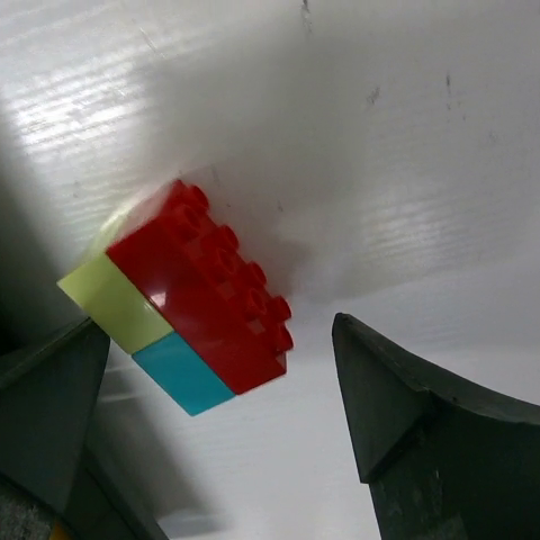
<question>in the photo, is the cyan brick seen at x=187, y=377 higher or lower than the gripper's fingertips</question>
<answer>Lower.</answer>
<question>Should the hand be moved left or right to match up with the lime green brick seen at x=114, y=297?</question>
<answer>Left.</answer>
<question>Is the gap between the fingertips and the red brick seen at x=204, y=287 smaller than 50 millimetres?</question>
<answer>Yes.</answer>
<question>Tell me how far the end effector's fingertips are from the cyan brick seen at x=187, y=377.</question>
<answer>21 millimetres.</answer>
